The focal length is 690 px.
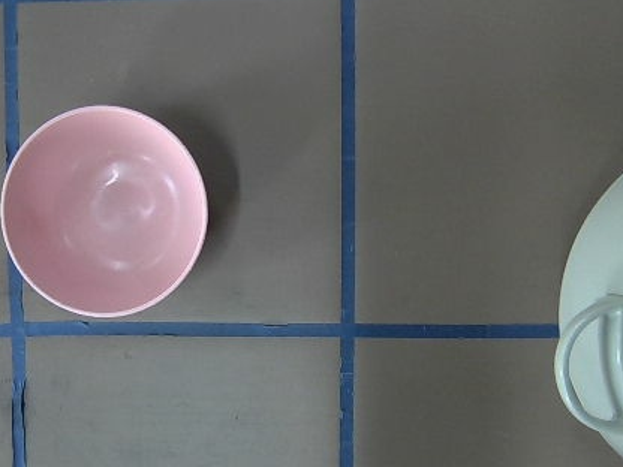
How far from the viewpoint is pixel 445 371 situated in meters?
0.489

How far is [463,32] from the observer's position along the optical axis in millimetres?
486

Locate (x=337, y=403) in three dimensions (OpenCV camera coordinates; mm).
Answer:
(19, 121, 491)

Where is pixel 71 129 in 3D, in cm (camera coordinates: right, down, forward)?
(-15.6, -6.8, 44.7)

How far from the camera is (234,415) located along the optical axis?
493 mm

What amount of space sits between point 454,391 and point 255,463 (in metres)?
0.152

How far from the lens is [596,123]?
1.591ft

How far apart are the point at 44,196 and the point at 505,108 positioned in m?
0.322

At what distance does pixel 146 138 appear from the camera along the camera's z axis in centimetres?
45.6

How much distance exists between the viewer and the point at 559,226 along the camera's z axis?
48.6cm

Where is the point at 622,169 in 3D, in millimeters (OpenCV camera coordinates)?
(212, -43, 485)

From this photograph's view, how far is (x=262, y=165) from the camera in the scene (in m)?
0.491

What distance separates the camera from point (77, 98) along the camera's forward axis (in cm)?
49.3

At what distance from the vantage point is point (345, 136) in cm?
48.9

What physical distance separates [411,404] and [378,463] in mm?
48

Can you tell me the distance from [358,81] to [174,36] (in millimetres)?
134

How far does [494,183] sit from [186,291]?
229 millimetres

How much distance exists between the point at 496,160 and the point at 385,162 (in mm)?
76
